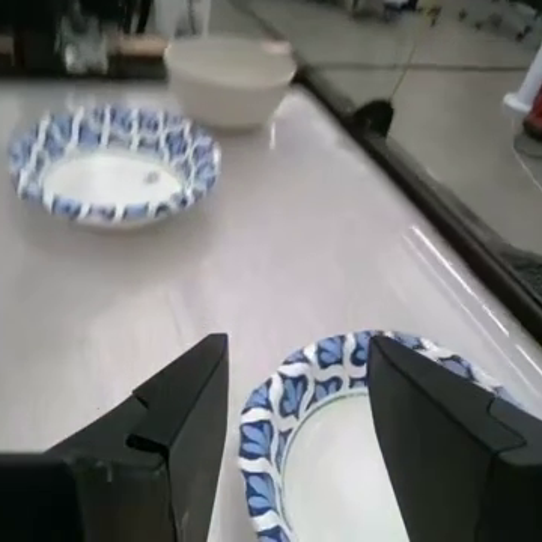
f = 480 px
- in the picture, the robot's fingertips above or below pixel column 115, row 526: above
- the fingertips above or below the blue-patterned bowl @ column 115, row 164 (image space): below
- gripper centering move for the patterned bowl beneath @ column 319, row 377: right: 31 mm and down: 97 mm
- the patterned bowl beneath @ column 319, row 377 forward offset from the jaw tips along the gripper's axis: 143 mm
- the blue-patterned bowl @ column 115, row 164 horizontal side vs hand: left
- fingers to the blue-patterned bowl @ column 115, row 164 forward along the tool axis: 356 mm
